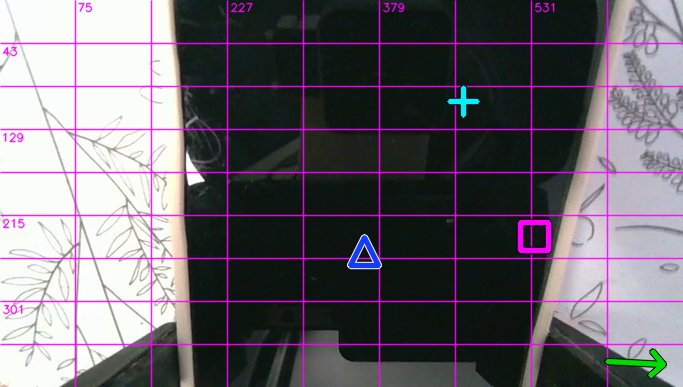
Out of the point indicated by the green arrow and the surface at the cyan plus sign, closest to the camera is the surface at the cyan plus sign.
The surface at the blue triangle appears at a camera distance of 8.1 cm.
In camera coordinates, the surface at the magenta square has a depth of 8.0 cm.
